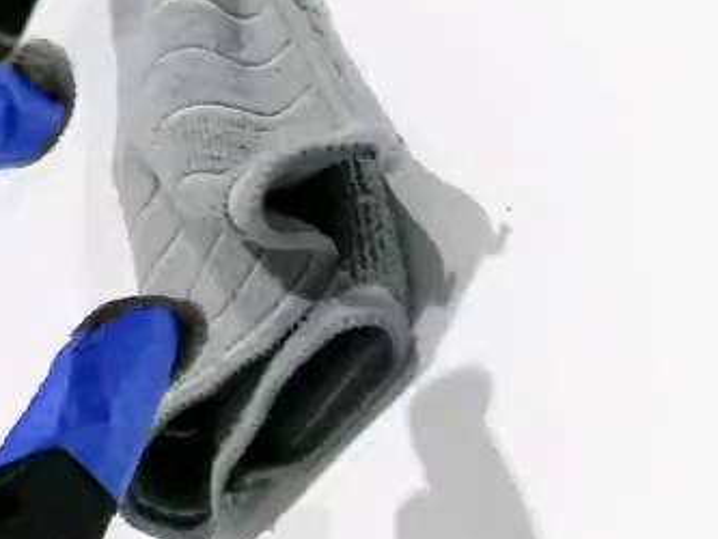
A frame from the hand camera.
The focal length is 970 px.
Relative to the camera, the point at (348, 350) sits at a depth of 6.9 in.
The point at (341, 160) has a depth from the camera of 6.7 in.
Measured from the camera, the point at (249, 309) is 6.9 in away.
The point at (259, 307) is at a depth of 6.8 in.
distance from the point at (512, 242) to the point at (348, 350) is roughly 1.4 in
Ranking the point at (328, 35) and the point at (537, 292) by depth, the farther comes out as the point at (328, 35).
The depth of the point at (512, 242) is 6.5 in.
